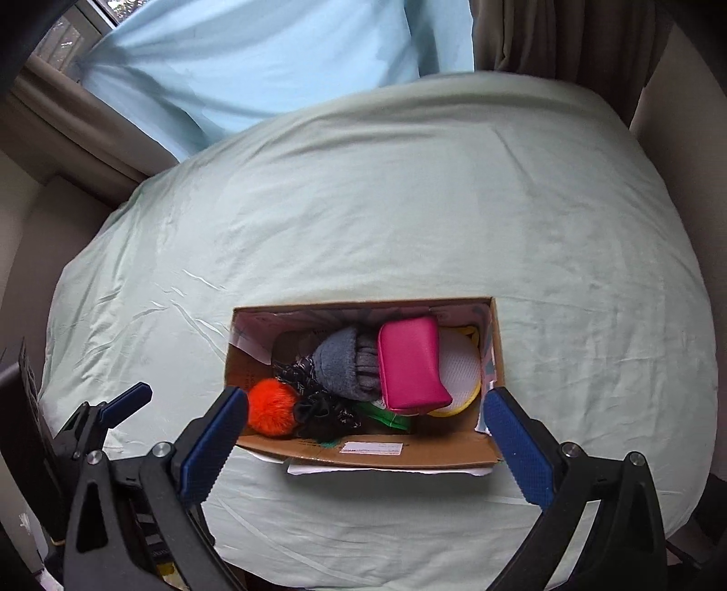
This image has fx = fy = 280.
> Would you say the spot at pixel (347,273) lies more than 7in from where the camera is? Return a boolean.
True
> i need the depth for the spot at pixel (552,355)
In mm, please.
298mm
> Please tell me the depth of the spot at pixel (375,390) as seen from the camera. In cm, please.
31.1cm
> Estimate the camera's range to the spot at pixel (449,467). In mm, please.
221mm
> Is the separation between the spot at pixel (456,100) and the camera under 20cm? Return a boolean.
False
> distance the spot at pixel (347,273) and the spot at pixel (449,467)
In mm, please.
297mm
